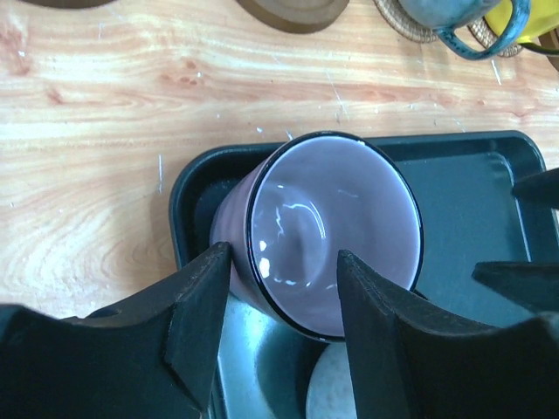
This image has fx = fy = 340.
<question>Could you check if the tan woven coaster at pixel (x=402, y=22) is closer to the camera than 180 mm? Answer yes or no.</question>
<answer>No.</answer>
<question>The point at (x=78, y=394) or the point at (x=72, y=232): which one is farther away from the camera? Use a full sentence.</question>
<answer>Given the point at (x=78, y=394) and the point at (x=72, y=232), the farther one from the lens is the point at (x=72, y=232).</answer>
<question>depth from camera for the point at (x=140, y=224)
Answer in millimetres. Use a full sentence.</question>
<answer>From the lens, the point at (x=140, y=224) is about 191 mm away.</answer>
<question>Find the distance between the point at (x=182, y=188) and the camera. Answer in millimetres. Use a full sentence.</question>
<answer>The estimated depth of the point at (x=182, y=188) from the camera is 181 mm.</answer>
